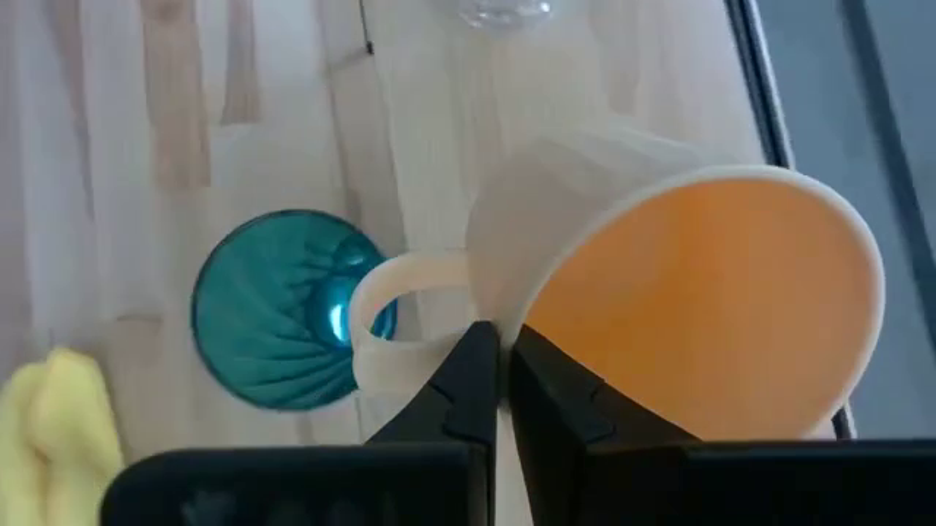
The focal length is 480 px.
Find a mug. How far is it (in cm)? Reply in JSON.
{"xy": [688, 265], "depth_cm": 15.0}
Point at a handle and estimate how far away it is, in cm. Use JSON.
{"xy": [395, 364], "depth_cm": 12.8}
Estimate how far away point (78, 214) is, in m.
0.349
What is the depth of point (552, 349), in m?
0.090
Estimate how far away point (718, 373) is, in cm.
14.2
